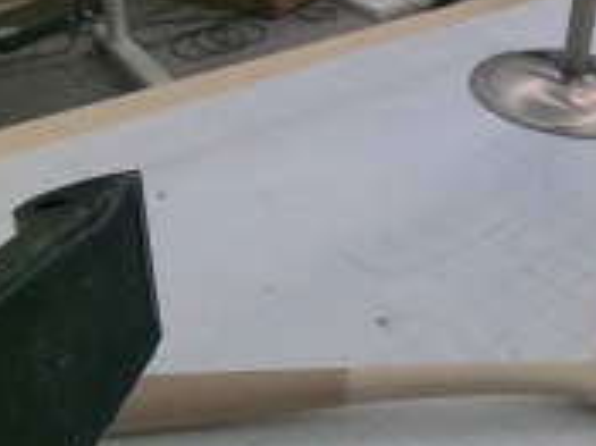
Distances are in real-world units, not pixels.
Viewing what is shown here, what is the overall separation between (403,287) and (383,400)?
7.5cm

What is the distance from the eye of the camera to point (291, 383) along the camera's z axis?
0.287m

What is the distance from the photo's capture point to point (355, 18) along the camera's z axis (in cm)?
238.5

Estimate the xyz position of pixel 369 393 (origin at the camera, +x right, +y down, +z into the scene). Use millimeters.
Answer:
(28, 64, 285)

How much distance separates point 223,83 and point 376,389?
0.311m

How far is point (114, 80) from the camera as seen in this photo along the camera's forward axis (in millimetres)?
2026

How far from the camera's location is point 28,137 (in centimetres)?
47.8

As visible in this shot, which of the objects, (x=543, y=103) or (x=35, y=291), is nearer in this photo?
(x=35, y=291)

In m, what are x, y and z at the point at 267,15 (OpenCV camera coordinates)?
(-0.093, -0.674, 2.408)

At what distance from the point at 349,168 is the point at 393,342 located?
0.146 m

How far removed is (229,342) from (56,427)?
258mm

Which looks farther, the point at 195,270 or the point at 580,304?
the point at 195,270

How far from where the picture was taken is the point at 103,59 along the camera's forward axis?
2134 millimetres

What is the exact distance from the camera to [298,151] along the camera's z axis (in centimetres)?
45.7

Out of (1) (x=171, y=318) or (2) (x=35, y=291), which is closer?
(2) (x=35, y=291)

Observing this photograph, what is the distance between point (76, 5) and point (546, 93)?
2069mm

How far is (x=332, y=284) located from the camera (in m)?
0.354

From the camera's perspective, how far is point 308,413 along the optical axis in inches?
11.53

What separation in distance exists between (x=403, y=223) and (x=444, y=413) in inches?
5.05

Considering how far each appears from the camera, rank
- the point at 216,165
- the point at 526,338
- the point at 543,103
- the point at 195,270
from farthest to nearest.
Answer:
the point at 543,103
the point at 216,165
the point at 195,270
the point at 526,338

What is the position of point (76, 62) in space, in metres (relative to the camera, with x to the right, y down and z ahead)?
(-0.586, -0.438, 2.110)

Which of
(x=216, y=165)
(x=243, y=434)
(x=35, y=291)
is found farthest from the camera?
(x=216, y=165)

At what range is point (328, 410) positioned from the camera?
29.3 centimetres
